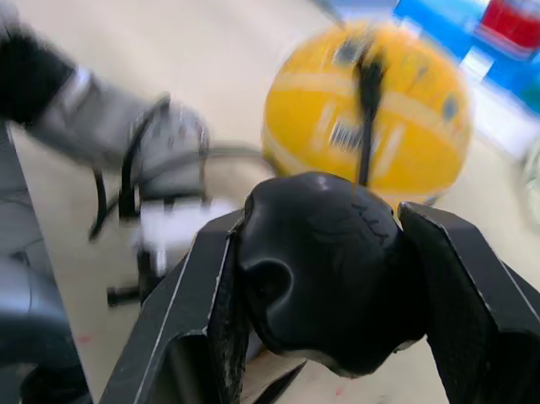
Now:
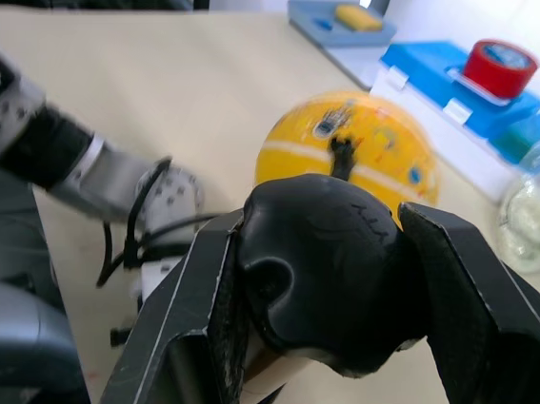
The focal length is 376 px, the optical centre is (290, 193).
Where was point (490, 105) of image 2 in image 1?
[511, 57]
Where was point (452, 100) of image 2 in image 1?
[471, 51]
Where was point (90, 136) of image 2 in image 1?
[76, 71]
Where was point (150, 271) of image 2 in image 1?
[148, 216]
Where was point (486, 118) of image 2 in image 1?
[508, 70]
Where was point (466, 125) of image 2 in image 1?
[487, 76]
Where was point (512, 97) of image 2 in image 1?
[536, 47]
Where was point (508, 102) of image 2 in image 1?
[530, 53]
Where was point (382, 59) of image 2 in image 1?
[393, 11]
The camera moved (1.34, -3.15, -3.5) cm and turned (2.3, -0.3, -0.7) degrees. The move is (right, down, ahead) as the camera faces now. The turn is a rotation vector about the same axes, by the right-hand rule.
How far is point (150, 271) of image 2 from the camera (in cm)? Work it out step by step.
Same point in image 1: (148, 216)
Lens distortion: small
Corrected for the turn = (148, 216) rotated by (-2.3, 0.3, 0.7) degrees = (149, 229)
Shift in y = 229 - 271 = -42 px
Pixels from centre = 229 - 193 = 36 px
Depth = (focal length · move down - pixels from centre · move ahead) / shift = (376 · (-3.15) - 36 · (-3.5)) / (-42) = (-1184.4 - (-126)) / (-42) = -1058.4 / (-42) = 25.2 cm
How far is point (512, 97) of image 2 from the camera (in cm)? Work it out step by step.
Same point in image 1: (536, 47)
Lens distortion: small
Corrected for the turn = (536, 47) rotated by (-2.3, 0.3, 0.7) degrees = (537, 67)
Shift in y = 67 - 97 = -30 px
Pixels from centre = 67 - 193 = -126 px
Depth = (focal length · move down - pixels from centre · move ahead) / shift = (376 · (-3.15) - (-126) · (-3.5)) / (-30) = (-1184.4 - 441) / (-30) = -1625.4 / (-30) = 54.2 cm
